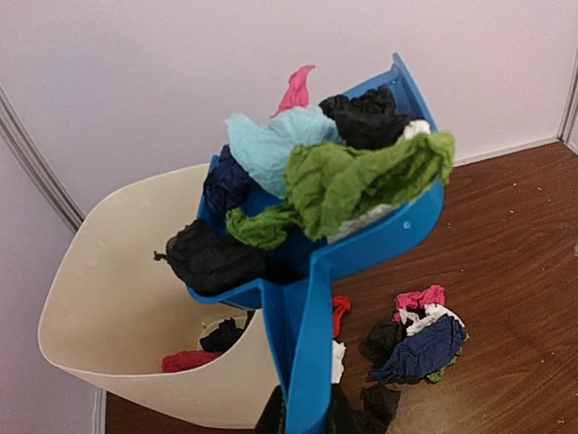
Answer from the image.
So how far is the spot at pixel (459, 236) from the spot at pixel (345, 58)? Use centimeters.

35.7 centimeters

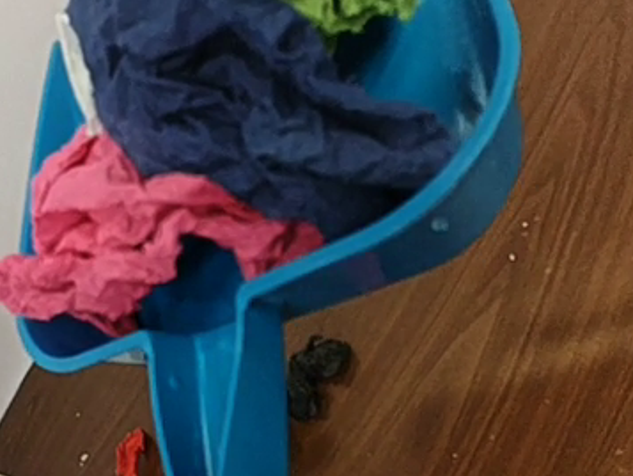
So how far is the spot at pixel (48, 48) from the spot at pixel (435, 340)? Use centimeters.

47.7 centimeters

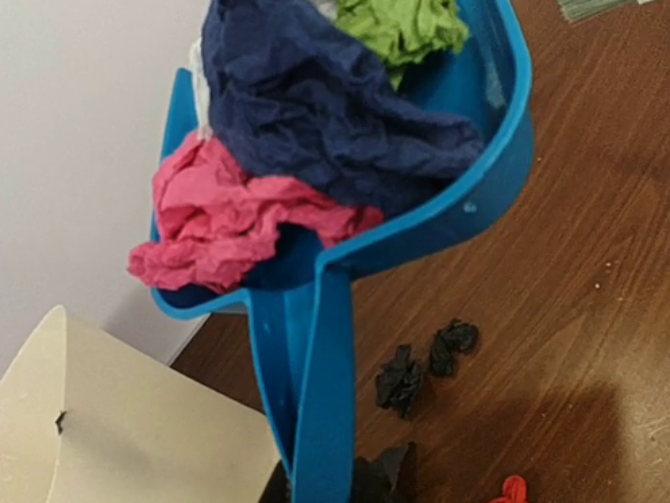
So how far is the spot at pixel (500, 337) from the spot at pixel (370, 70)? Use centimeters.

34.6 centimeters

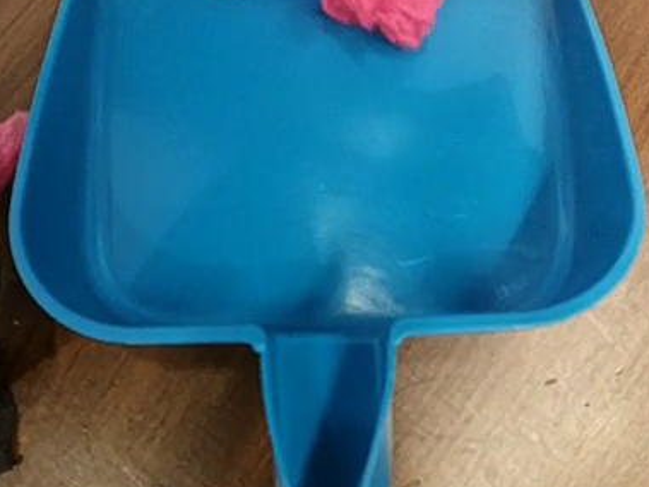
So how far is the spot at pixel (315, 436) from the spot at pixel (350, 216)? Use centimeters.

4.7 centimeters

